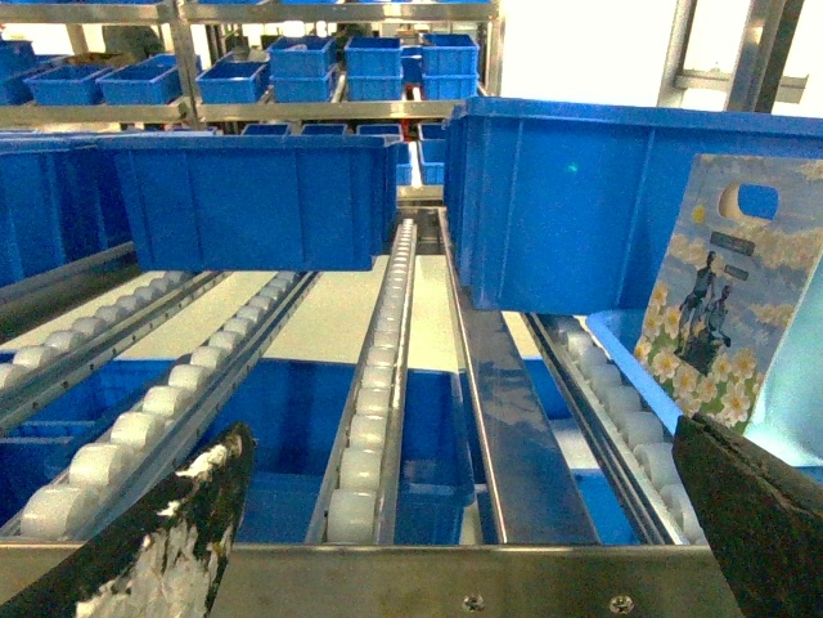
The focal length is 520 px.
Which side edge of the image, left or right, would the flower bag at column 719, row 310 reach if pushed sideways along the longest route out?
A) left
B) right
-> A) left
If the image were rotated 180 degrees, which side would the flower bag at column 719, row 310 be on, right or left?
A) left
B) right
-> A) left
